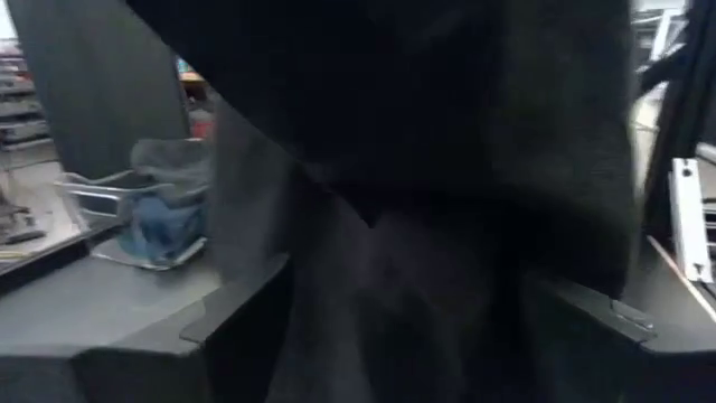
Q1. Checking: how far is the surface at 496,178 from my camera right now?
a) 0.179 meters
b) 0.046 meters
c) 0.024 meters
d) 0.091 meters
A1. d

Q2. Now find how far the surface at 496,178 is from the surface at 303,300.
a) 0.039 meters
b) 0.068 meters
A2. b

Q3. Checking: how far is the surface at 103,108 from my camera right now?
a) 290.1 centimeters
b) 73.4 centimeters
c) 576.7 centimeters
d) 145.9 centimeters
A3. d

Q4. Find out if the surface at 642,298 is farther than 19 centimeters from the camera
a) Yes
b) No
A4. a

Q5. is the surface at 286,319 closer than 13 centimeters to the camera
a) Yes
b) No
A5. a

